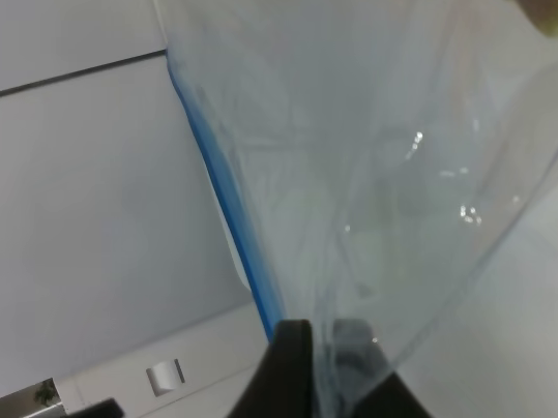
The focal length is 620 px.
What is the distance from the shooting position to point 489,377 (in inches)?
15.05

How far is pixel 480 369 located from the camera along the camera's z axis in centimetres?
38.9

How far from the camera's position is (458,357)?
0.411 meters

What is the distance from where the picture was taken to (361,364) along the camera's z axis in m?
0.098

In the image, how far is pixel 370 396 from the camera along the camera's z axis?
0.290ft

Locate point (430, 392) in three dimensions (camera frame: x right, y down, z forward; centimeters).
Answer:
(11.5, 14.0, 47.5)

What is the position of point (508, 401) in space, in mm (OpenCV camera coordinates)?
(137, 115, 371)

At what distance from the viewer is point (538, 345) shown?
1.066 ft

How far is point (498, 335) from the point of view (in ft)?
1.174

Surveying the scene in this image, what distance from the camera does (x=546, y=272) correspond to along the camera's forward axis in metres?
0.301

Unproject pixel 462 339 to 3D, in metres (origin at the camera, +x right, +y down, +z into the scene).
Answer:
(0.118, 0.084, 0.399)

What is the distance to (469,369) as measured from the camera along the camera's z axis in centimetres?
40.3
